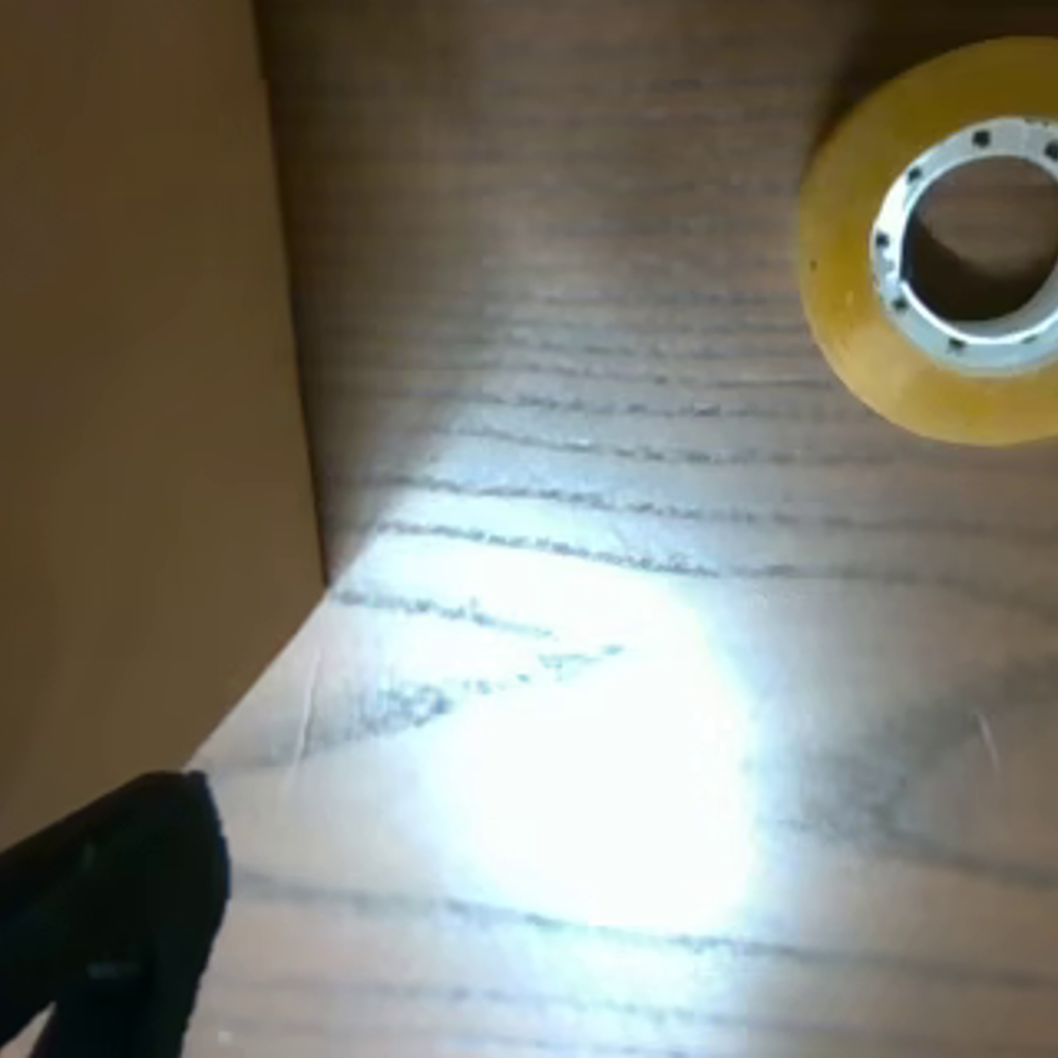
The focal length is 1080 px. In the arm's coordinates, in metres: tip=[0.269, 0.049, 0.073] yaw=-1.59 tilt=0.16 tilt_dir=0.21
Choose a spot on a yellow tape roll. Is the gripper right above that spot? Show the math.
Yellow tape roll: at (1000, 381)
Going straight down, the gripper lands at: (706, 524)
Gap right in the picture: about 0.041 m
Gap up in the picture: about 0.029 m
Picture right, in the arm's axes = (cos(yaw), sin(yaw)) = (cos(-1.59), sin(-1.59)) = (-0.019, -1.000)
Picture up, in the arm's axes = (-sin(yaw), cos(yaw)) = (1.000, -0.019)
Move = gap right * picture right + gap up * picture up = 0.041 * (-0.019, -1.000) + 0.029 * (1.000, -0.019) = (0.028, -0.042) m
Goal = tip + move = (0.269, 0.049) + (0.028, -0.042) = (0.297, 0.007) m
Distance to move = sqrt(0.028^2 + (-0.042)^2) = 0.050 m
Lined up (within 0.02 m)? 0.050 >= 0.02, so no
